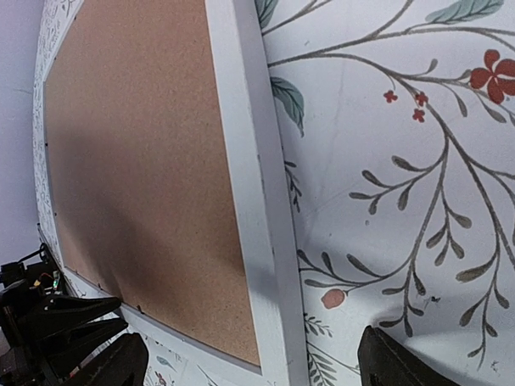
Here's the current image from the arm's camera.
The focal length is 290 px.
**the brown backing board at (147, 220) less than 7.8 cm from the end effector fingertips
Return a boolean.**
False

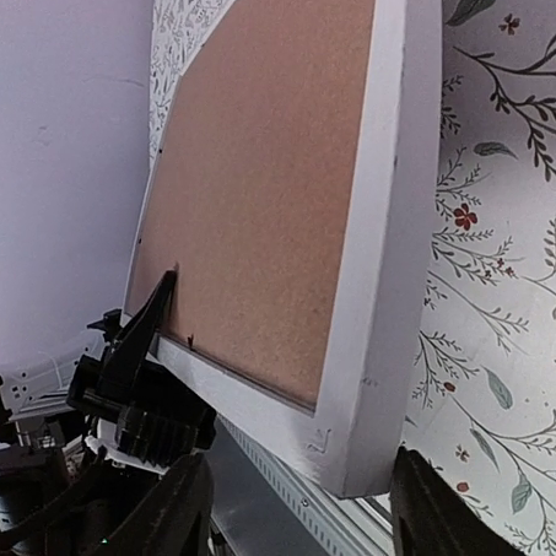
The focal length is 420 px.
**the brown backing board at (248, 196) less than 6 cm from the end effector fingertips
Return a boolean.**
False

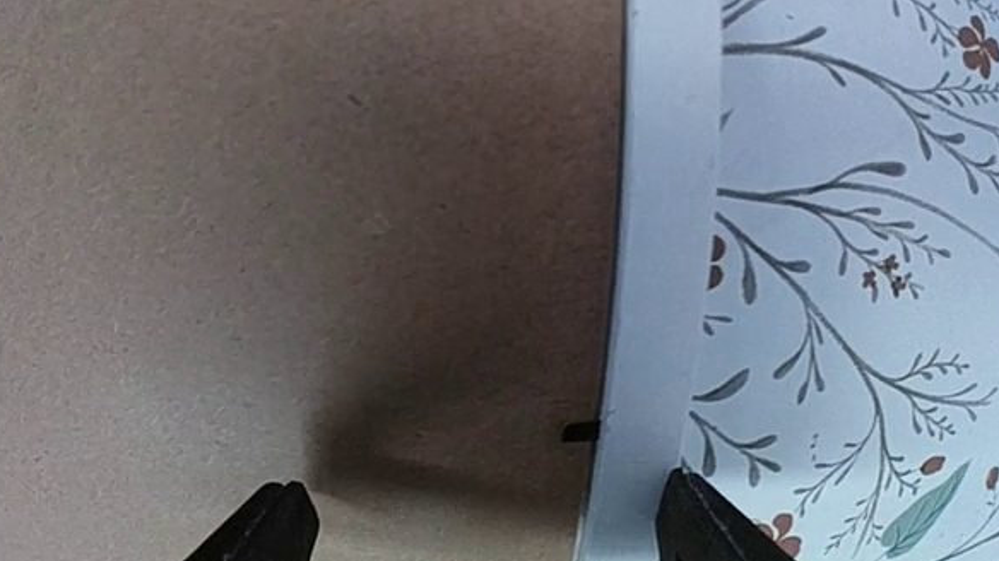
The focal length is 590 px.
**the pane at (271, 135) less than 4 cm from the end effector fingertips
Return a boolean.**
False

